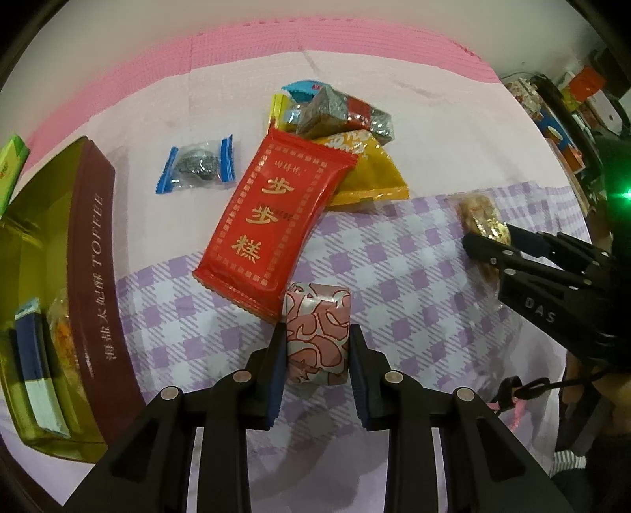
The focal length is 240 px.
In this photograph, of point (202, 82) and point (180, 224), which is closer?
point (180, 224)

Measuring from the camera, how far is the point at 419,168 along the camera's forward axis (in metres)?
0.183

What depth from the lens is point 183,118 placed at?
0.560 feet

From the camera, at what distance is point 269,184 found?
134 mm

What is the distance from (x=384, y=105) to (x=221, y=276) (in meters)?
0.224

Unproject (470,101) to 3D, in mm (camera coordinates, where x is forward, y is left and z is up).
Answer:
(244, -232, 248)

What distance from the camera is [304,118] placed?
0.485 feet

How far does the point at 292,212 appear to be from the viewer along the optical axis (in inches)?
5.17

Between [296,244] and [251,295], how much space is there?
3.9cm

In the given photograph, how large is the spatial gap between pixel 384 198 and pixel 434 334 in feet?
0.317

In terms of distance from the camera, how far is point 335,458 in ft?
0.385

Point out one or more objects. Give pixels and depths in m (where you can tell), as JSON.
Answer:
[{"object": "dark red toffee tin", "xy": [85, 253]}, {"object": "red packet", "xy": [272, 221], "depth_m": 0.132}, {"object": "yellow packet", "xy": [367, 174], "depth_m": 0.142}, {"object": "pink-and-silver patterned candy", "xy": [318, 332], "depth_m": 0.108}, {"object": "silver block", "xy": [339, 115], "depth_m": 0.132}, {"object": "blue-ended candy", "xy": [197, 166], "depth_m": 0.143}]

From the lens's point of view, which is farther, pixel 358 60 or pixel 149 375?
pixel 358 60

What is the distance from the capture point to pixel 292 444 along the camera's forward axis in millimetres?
117

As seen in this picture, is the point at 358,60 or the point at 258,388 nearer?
the point at 258,388

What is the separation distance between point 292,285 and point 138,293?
0.351ft

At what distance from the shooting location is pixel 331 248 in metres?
0.153

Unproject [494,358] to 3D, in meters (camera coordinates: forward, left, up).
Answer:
(0.146, -0.145, -0.075)
